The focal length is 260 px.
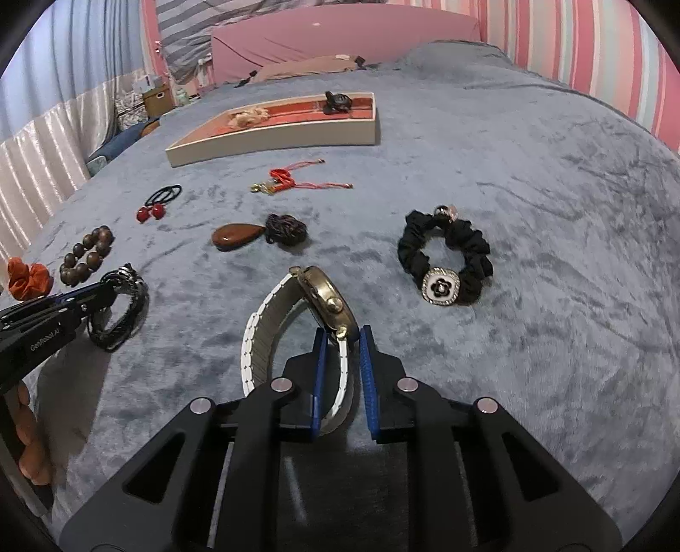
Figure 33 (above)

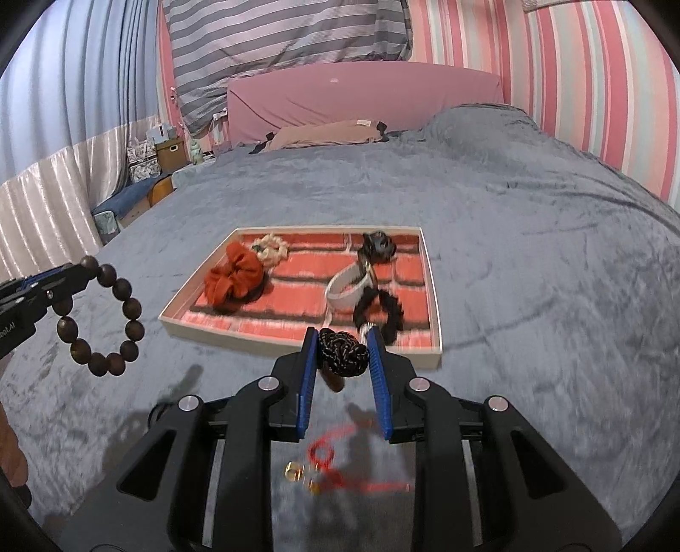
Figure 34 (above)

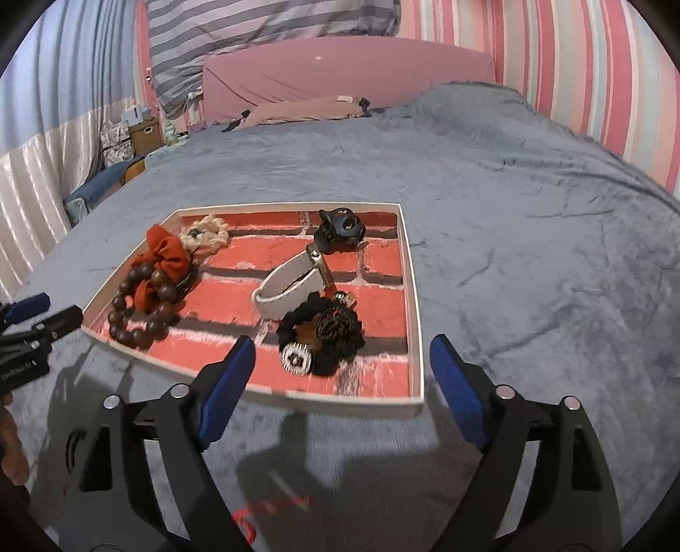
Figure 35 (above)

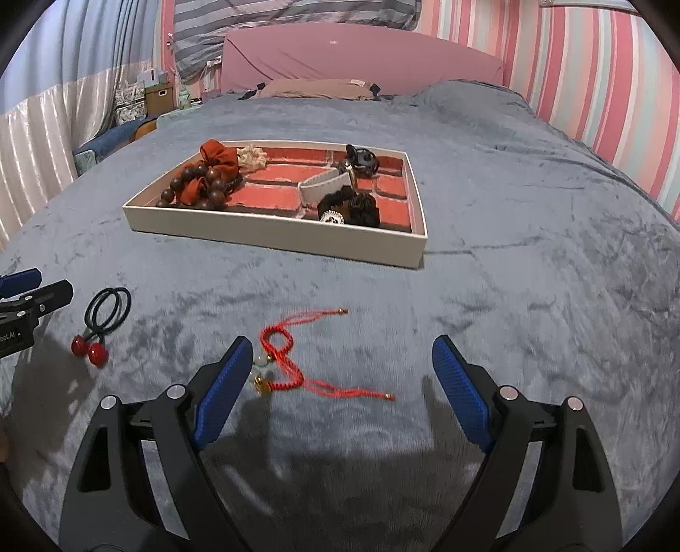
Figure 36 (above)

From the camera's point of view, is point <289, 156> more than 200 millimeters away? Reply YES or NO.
YES

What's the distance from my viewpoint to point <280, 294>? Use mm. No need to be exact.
188

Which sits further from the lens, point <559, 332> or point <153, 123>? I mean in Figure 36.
point <153, 123>

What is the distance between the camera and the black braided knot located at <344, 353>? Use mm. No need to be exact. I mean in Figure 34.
111

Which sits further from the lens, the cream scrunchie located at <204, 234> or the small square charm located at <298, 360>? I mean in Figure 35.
cream scrunchie

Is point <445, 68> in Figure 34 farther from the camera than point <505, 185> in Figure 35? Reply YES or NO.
YES

